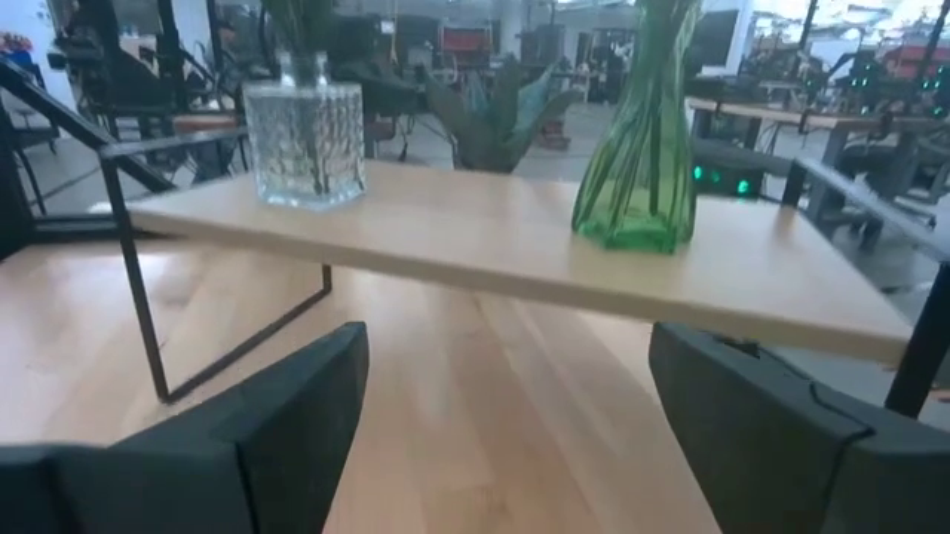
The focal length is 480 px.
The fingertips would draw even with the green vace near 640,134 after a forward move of 6.3 inches.
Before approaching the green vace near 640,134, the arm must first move 2.9 inches right and 1.3 inches up.
